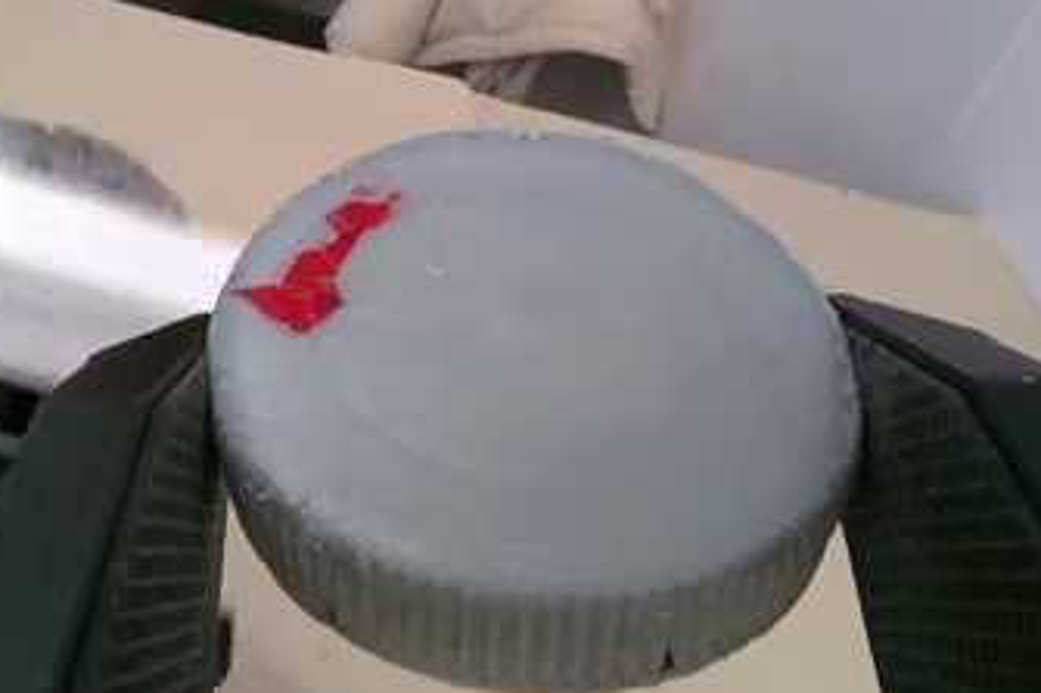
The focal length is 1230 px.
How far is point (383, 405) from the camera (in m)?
0.087
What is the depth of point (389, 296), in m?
0.095
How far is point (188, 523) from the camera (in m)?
0.083
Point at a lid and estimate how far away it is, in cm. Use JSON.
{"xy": [532, 411], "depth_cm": 8.7}
